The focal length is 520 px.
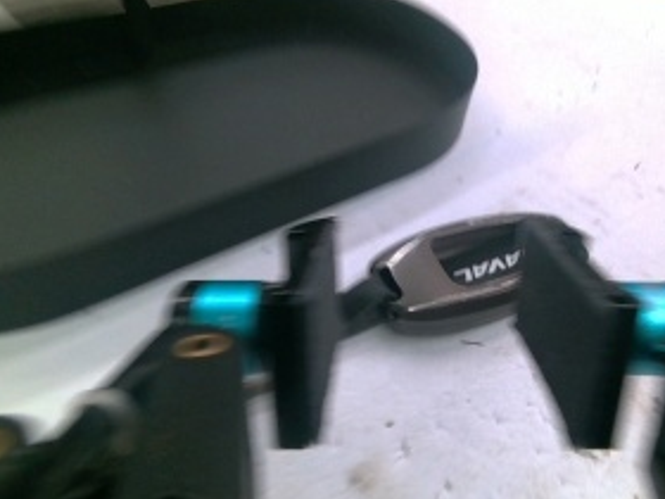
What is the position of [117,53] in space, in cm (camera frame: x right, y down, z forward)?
(-11.2, -10.4, 28.6)

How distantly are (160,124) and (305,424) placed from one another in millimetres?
215

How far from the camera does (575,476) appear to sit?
0.153 m

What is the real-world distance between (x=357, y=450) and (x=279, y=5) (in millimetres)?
264

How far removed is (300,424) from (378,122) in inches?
8.38

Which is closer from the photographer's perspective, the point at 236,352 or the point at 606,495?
the point at 236,352

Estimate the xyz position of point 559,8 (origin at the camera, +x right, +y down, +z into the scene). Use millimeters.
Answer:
(180, -192, 394)

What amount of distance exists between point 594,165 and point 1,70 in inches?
11.72

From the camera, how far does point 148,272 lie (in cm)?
19.2

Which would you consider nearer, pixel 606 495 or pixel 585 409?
pixel 585 409

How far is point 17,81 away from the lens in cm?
26.8

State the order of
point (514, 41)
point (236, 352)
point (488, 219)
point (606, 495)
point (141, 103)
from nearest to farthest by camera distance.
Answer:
point (236, 352), point (606, 495), point (488, 219), point (141, 103), point (514, 41)

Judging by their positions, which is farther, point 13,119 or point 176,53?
point 176,53

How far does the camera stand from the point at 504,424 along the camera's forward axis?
6.46 inches

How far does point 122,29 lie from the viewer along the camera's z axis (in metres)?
0.280

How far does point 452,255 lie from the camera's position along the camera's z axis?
0.192m

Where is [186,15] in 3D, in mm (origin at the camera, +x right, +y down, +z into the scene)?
(-79, -129, 294)

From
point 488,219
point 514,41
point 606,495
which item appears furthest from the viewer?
point 514,41

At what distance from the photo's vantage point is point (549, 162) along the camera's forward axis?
25.9cm

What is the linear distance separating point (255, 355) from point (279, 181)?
121 mm

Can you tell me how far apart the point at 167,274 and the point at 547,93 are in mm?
244

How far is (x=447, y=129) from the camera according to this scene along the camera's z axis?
0.792ft

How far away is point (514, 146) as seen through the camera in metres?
0.267
